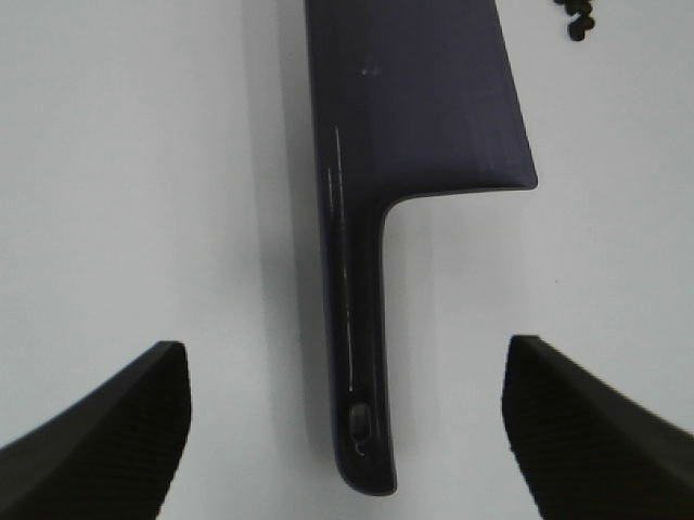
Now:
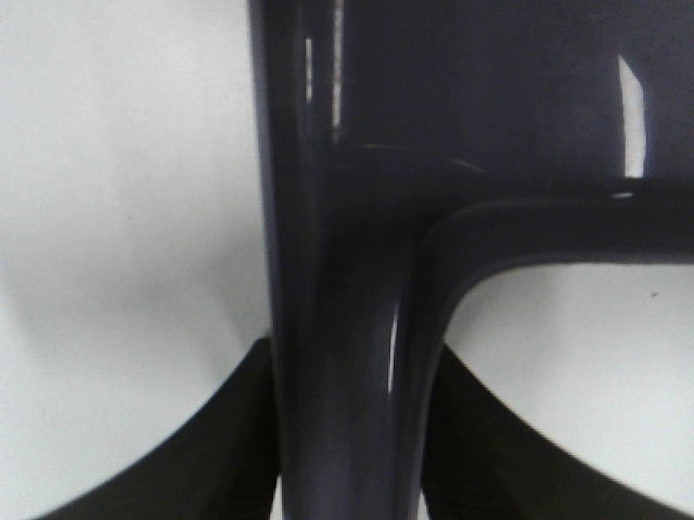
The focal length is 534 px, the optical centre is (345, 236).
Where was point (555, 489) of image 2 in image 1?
on the gripper
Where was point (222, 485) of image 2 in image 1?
on the gripper
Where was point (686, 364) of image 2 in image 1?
[549, 313]
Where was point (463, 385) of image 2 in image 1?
on the gripper
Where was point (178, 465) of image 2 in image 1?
on the gripper
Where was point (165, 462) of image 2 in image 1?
on the gripper
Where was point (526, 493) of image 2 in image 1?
on the gripper
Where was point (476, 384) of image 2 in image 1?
on the gripper
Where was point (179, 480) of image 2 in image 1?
on the gripper
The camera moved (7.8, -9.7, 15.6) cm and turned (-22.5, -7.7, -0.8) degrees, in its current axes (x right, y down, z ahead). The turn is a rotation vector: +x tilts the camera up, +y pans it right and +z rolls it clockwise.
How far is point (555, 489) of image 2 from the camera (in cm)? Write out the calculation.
Same point in image 1: it moves with the camera, so can't triangulate
Estimated depth ~ 6.5 cm
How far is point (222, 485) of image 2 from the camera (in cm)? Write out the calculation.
Same point in image 1: it moves with the camera, so can't triangulate
Estimated depth ~ 6.7 cm
